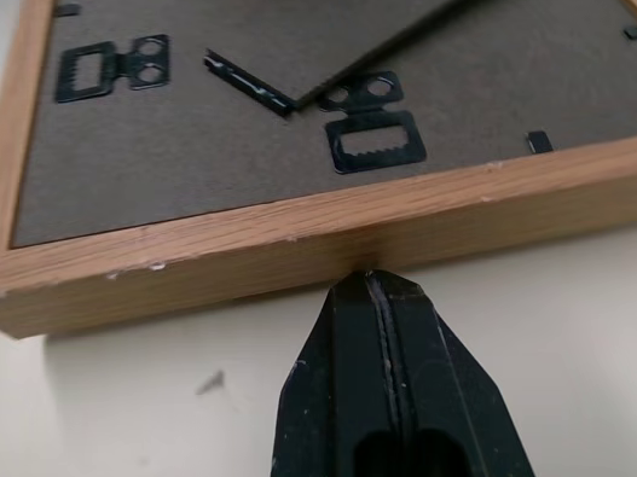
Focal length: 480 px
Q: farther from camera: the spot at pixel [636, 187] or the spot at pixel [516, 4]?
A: The spot at pixel [516, 4].
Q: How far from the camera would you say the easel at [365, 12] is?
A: 127 millimetres.
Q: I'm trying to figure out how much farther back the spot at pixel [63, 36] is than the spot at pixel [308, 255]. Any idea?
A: 41 millimetres.
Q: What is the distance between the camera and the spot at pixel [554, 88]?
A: 112 millimetres.
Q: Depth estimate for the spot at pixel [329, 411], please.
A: 62 millimetres.
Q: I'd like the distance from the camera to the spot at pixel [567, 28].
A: 125 millimetres.
